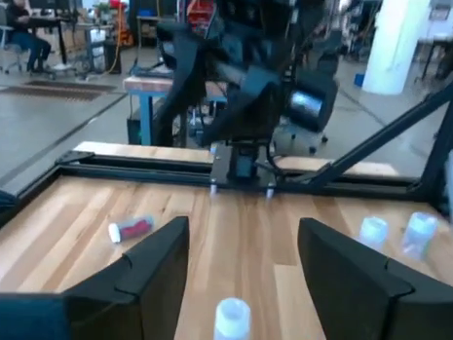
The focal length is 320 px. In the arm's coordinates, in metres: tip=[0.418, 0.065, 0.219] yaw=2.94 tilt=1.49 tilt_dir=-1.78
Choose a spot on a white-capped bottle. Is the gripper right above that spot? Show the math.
White-capped bottle: pixel (232, 321)
Spot straight below the gripper: below the image
Error right in the image ≈ 0.005 m
Error up in the image ≈ 0.110 m
Image right, in the arm's axes = (cos(yaw), sin(yaw)) = (cos(2.94), sin(2.94)) = (-0.980, 0.200)
Image up, in the arm's axes = (-sin(yaw), cos(yaw)) = (-0.200, -0.980)
Move = error right * image right + error up * image up = 0.005 * (-0.980, 0.200) + 0.110 * (-0.200, -0.980) = (-0.027, -0.107) m
Target = tip + move = (0.418, 0.065) + (-0.027, -0.107) = (0.391, -0.042) m
Distance to move = sqrt((-0.027)^2 + (-0.107)^2) = 0.110 m
Lined up (within 0.02 m)? 0.110 >= 0.02, so no
